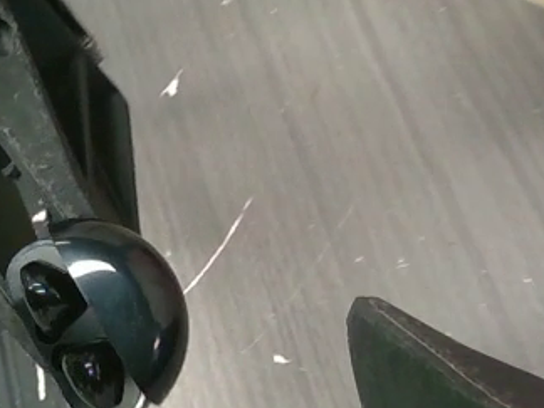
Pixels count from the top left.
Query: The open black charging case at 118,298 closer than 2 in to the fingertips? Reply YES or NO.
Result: YES.
